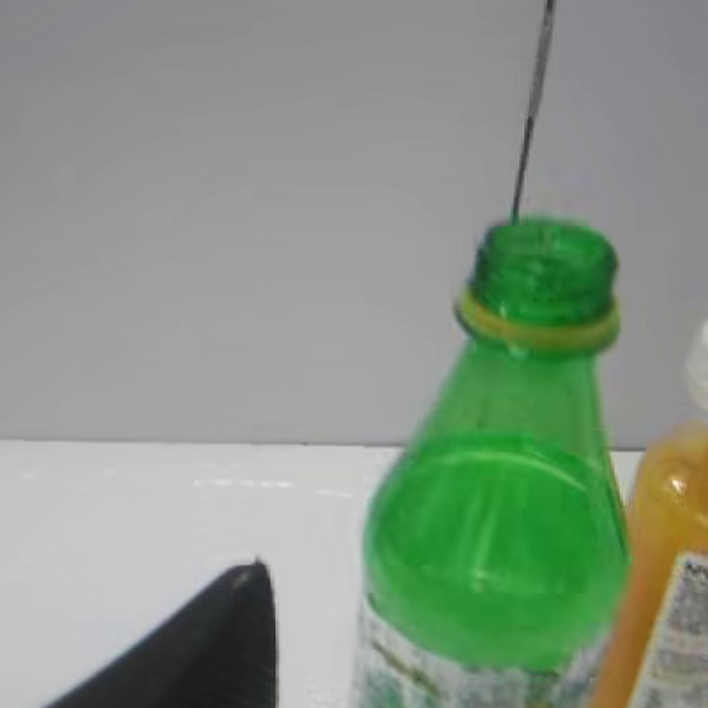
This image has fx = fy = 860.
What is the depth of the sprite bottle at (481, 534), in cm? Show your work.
Real size ≈ 5.8 cm
Endpoints: (364, 525), (626, 547)
Apparent size = √((626 − 364)² + (547 − 525)²) = 263 px
Distance from the camera = focal length × real size / apparent size = 860 × 5.8 / 263 = 19.0 cm
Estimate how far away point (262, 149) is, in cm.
38.7
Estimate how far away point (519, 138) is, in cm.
39.6
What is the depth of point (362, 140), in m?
0.389
